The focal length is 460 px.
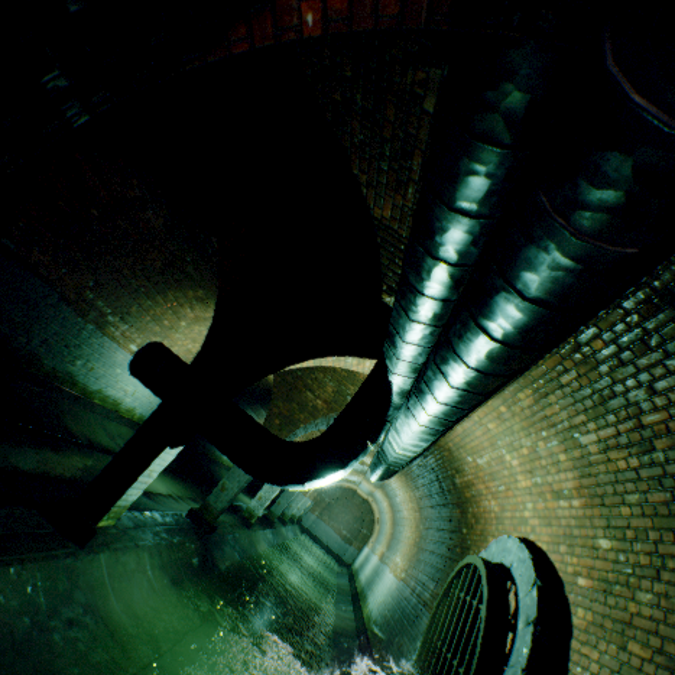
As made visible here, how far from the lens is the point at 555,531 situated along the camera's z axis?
5.15 metres

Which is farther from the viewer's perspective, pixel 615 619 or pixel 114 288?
pixel 114 288

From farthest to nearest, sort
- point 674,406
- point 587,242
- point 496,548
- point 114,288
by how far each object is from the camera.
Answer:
point 114,288
point 496,548
point 674,406
point 587,242

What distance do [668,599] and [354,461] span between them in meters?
3.39

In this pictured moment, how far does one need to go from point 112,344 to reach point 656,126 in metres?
12.2

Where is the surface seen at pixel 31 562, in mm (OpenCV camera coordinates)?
(-2809, 2068, 3970)

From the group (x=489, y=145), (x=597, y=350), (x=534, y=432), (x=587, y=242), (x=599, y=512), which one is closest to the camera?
(x=587, y=242)

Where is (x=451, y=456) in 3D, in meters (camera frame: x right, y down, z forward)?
(2.11, 2.23, 8.59)

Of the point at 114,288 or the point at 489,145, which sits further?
the point at 114,288

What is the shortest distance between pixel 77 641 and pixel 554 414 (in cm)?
507

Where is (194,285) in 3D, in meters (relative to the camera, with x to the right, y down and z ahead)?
(-3.48, -1.22, 11.12)

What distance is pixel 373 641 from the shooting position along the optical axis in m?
11.1

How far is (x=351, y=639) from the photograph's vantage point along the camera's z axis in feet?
38.2

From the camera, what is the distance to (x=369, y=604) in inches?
585

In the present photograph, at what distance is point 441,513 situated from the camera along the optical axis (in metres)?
10.8

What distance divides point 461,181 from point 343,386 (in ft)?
24.2

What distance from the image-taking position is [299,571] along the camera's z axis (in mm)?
17786

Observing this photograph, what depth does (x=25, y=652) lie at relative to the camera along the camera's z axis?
11.2 ft

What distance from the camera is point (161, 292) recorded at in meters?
11.3

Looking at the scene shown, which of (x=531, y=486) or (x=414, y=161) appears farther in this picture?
(x=531, y=486)

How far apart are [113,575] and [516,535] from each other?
17.1 ft

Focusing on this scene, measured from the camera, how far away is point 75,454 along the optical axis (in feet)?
31.5

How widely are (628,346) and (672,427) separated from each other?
628 mm
